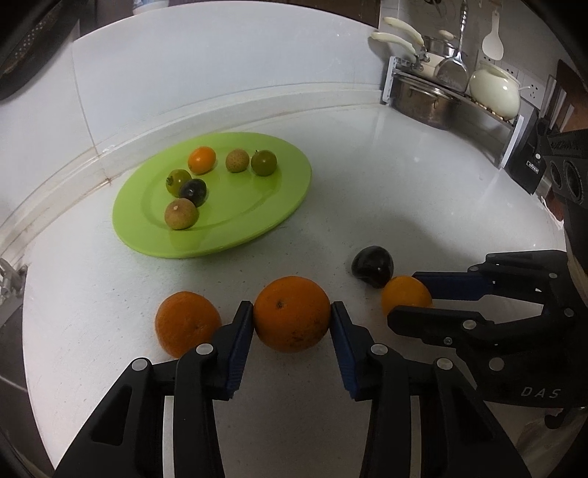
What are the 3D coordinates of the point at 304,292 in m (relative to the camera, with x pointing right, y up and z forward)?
(0.006, -0.021, 0.108)

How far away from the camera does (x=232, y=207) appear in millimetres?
197

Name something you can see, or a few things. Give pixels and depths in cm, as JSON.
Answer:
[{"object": "dark plum", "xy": [372, 266], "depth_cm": 14.1}, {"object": "bench", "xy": [404, 191], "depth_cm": 23.5}, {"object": "green plate", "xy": [287, 206], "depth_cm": 18.0}, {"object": "spare orange", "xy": [187, 323], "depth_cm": 10.2}]

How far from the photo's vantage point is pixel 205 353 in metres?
0.072

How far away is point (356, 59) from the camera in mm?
393

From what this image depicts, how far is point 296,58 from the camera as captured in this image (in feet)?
1.051

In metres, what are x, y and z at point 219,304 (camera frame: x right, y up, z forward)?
(-0.048, -0.037, 0.143)

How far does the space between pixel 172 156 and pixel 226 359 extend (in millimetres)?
271

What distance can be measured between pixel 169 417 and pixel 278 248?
146mm

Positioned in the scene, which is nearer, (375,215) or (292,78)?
(375,215)

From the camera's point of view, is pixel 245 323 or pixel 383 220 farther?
pixel 383 220

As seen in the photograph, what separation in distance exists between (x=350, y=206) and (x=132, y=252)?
0.689 ft

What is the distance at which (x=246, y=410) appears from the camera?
101 mm

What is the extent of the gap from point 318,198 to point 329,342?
0.138m

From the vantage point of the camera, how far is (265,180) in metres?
0.224

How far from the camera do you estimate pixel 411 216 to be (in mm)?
207

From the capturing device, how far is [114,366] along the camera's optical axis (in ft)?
0.344

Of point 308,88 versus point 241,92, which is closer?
point 241,92
